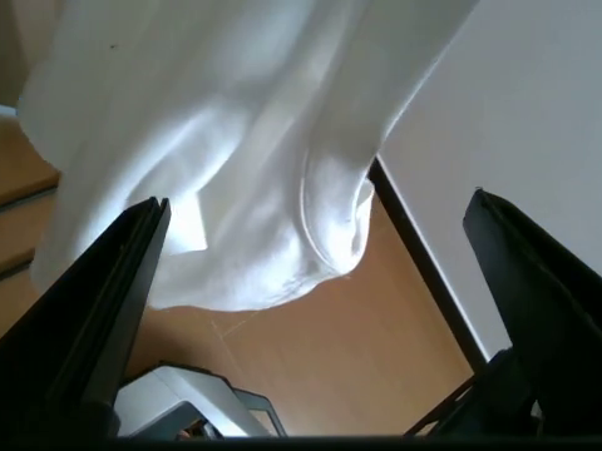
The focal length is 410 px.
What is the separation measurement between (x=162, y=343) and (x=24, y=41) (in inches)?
30.56

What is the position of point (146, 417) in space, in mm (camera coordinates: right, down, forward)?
(-325, 404, 846)

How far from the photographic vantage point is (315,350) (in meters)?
1.275

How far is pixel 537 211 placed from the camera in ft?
3.546

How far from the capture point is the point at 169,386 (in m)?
0.882

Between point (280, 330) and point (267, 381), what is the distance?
152 millimetres

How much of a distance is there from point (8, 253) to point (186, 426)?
2.076 feet

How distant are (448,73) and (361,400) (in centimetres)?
101.5

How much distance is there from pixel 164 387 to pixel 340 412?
1.963 feet

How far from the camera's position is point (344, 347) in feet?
4.337

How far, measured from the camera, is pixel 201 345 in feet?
3.701

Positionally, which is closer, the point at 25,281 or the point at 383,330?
the point at 25,281

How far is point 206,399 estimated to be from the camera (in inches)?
35.26

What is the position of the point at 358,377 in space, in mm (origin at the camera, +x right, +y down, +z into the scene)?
(182, 484, 1311)

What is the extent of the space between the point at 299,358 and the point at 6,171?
97.5 cm

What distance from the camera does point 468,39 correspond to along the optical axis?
109.1 cm

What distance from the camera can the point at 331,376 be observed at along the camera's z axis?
1272 millimetres

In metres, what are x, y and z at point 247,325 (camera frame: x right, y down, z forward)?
(-0.157, 0.292, 1.205)

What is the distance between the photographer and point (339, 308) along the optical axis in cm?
135.5
